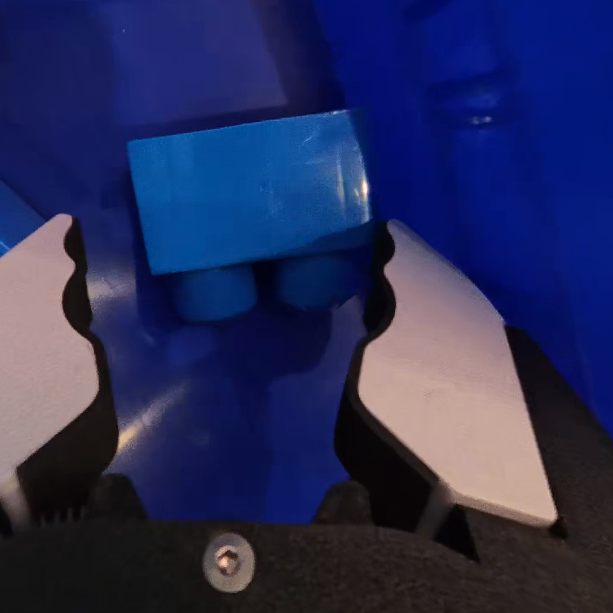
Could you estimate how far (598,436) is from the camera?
8.0cm

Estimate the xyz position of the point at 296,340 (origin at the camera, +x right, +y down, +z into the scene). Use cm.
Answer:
(-0.6, 1.0, 17.2)

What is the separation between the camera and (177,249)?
0.12 meters

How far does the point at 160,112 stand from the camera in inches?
5.33

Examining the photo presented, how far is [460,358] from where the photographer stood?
88 mm

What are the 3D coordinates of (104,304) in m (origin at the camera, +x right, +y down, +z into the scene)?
(-0.075, -0.002, 0.156)

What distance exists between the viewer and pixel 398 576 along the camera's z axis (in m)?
0.06

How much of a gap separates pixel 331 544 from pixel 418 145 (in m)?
0.09

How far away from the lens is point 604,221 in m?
0.07

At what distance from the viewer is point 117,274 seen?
0.15m

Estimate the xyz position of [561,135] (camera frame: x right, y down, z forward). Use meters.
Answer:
(0.038, -0.027, 0.074)

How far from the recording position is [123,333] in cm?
16.1

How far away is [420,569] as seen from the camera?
0.185 ft
